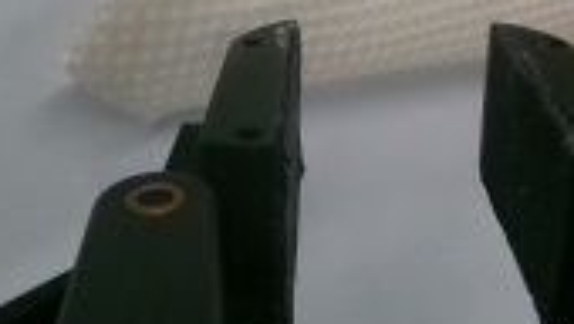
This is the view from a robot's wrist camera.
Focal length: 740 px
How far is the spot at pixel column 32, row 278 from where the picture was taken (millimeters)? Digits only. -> 146
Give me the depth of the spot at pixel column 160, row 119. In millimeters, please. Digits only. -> 162
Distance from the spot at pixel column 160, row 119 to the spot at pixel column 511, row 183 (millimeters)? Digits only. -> 89
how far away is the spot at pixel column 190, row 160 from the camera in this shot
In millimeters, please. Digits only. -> 88
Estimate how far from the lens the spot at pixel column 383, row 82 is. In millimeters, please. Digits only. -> 182
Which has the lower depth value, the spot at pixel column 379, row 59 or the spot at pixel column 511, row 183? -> spot at pixel column 511, row 183
